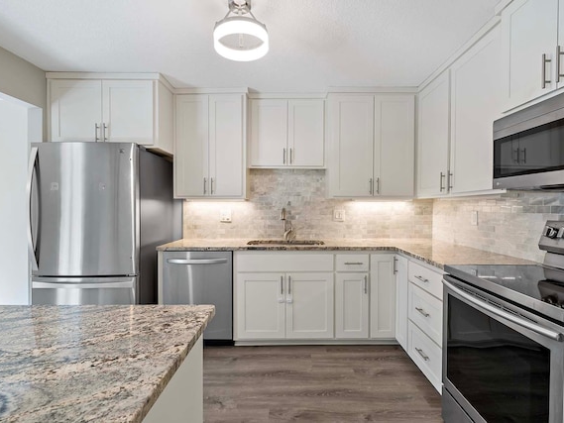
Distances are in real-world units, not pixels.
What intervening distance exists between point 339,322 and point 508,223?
153 cm

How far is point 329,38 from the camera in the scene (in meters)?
2.17

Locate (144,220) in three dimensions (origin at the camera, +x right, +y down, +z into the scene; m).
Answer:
(-1.12, 0.07, 2.76)

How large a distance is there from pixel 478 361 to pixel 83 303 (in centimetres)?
263

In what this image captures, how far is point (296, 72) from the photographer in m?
2.76

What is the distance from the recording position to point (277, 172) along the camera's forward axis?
3513 millimetres

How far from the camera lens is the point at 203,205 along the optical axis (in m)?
3.53

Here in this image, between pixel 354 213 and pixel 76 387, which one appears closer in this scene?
pixel 76 387

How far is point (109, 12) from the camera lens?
1.94 meters

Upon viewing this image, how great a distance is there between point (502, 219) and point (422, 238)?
3.90ft

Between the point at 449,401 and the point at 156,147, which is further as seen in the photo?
the point at 156,147

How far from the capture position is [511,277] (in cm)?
153

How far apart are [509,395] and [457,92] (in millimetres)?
1921

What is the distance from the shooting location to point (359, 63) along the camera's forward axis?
2.60 metres

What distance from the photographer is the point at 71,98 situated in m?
2.86

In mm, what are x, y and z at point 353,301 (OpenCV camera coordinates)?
(624, 787, 2934)

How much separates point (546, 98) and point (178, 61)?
2349 millimetres

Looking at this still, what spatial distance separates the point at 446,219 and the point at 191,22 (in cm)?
266

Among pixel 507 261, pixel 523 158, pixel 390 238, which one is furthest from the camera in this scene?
pixel 390 238

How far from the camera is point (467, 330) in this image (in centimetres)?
163

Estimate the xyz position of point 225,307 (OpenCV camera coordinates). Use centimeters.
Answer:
(-49, 83, 294)

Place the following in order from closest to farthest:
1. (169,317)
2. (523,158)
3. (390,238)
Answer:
(169,317)
(523,158)
(390,238)

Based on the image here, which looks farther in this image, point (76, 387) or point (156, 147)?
point (156, 147)
